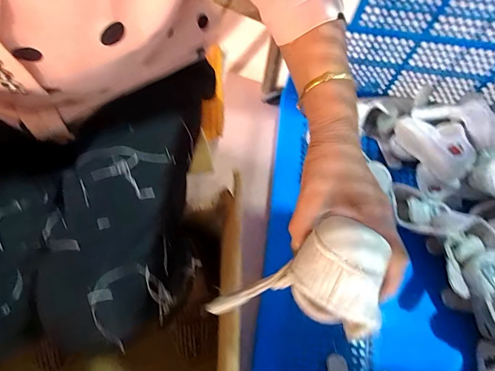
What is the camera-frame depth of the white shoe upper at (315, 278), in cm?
28.7
